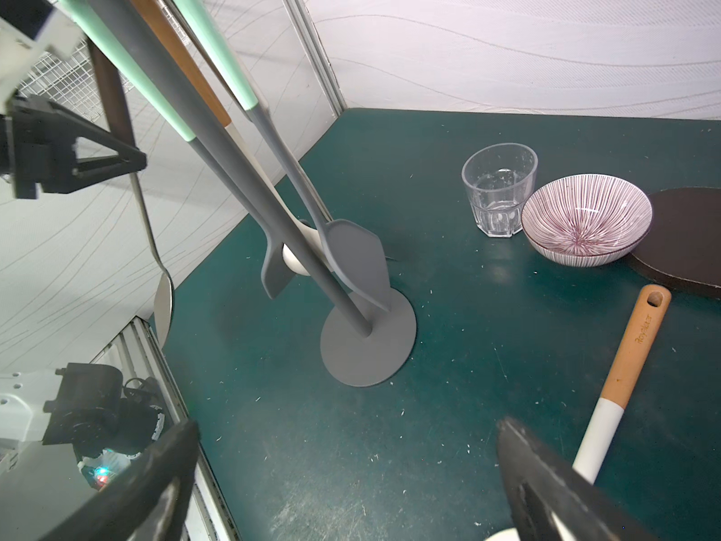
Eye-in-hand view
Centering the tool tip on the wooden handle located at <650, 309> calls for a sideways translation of 0.288 m to the right.
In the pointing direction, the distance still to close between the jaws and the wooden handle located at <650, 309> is 0.180 m.
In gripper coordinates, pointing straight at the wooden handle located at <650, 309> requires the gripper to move down.
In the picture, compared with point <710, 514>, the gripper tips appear higher.
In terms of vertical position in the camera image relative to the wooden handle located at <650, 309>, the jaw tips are further down.
